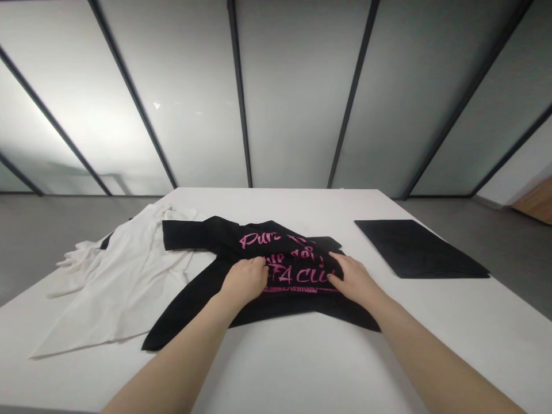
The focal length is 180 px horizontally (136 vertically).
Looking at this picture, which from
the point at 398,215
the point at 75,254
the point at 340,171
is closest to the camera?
the point at 75,254

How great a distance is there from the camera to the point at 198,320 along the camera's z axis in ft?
1.022

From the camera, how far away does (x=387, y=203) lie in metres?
0.893

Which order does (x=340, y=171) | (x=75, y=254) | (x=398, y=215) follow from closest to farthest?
(x=75, y=254), (x=398, y=215), (x=340, y=171)

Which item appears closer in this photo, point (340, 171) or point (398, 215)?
point (398, 215)

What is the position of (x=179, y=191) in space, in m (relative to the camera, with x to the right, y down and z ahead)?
(-0.553, -0.119, 1.012)

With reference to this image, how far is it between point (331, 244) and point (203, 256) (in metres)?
0.409

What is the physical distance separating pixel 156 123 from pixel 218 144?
0.660 meters

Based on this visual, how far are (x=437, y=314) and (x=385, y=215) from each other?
481 mm

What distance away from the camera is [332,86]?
61.88 inches

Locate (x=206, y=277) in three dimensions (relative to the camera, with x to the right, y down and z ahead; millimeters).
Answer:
(-183, 247, 463)

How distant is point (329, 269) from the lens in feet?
1.673

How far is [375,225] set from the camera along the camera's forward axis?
0.718m

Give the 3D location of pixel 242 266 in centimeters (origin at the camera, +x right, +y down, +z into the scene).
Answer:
(-8.2, 19.2, 42.8)

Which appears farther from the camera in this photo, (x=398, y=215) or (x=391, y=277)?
(x=398, y=215)

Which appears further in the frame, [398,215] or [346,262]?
[398,215]

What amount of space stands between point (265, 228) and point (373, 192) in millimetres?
707

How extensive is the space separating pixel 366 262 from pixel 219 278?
419 mm

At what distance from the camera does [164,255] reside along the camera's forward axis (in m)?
0.534

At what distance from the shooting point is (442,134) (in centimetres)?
193.0

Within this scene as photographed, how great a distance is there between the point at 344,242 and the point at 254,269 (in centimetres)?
34.8

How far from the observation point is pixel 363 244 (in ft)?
1.974

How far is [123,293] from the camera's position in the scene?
424mm
